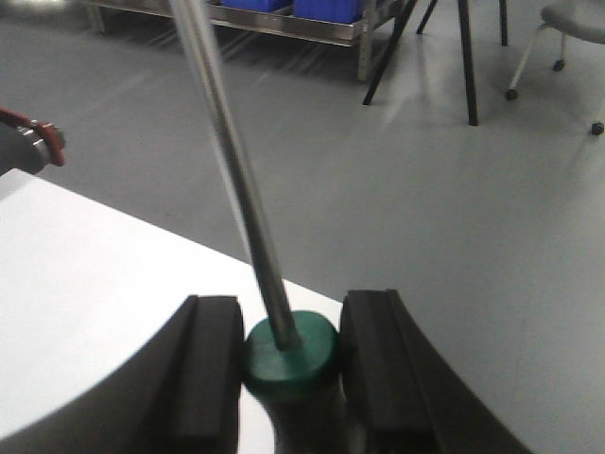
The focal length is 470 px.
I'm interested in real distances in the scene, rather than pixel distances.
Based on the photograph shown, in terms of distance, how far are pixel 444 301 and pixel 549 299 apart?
0.328 metres

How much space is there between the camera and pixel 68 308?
61.5cm

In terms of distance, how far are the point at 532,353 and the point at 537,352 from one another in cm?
1.5

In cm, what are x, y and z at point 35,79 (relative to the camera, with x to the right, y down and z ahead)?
(-150.8, -74.1, 277.1)

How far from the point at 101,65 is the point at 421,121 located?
1.957 m

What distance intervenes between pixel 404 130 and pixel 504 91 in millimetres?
684

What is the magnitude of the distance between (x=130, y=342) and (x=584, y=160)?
6.837ft

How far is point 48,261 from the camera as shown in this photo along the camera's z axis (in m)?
0.681

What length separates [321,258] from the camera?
5.412 ft

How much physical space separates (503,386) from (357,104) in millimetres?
1570

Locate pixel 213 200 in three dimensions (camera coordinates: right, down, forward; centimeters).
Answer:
(-32.3, -2.4, 191.5)

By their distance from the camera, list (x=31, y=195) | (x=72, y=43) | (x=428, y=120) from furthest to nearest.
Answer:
(x=72, y=43), (x=428, y=120), (x=31, y=195)

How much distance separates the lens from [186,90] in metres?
2.624

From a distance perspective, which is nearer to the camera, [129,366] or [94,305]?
[129,366]

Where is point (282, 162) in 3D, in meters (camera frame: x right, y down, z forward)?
(-0.044, -0.196, 2.090)

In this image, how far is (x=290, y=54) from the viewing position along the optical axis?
2.955m

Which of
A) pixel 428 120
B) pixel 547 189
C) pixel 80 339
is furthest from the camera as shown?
pixel 428 120

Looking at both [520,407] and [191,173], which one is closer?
[520,407]

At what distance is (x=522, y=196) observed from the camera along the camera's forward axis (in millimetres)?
1862

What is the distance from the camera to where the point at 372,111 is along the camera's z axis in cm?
239.4

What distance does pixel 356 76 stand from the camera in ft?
8.811

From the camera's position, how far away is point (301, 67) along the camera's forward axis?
9.198ft

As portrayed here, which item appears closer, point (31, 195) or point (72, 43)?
point (31, 195)
